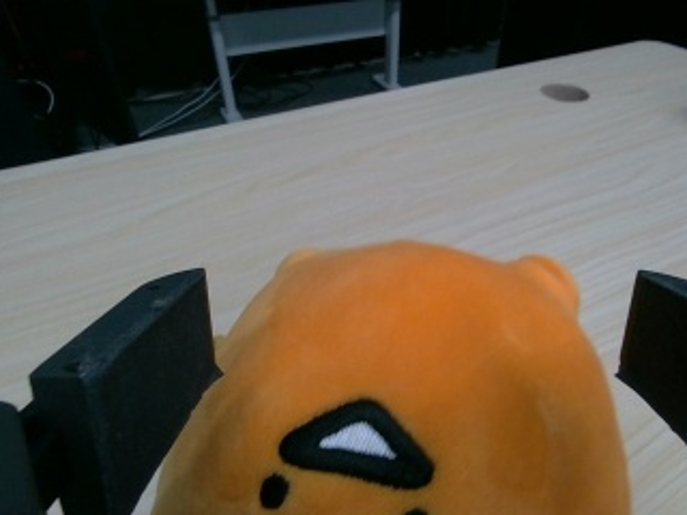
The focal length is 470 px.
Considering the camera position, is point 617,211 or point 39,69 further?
point 39,69

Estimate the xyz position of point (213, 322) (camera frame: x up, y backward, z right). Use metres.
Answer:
(-0.035, -0.254, -0.069)

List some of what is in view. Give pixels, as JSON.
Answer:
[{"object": "plush toy", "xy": [404, 355]}]

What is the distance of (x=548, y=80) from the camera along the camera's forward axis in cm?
49.5

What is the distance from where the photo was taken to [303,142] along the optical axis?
402 mm

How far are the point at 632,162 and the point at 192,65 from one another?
2.24m

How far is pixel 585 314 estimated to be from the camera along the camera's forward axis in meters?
0.25

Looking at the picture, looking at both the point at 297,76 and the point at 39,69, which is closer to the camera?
the point at 39,69

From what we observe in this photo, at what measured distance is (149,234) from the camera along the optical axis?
12.39 inches

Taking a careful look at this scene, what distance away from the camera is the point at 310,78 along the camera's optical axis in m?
2.43

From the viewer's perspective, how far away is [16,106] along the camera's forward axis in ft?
4.03

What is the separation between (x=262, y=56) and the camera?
89.97 inches

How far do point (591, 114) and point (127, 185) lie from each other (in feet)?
1.35

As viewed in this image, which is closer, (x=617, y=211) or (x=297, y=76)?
(x=617, y=211)

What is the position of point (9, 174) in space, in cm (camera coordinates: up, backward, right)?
(6.4, -37.7, -25.7)

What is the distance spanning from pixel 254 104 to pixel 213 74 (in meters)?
0.27

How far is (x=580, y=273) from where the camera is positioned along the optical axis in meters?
0.27

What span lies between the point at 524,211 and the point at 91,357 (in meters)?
0.30
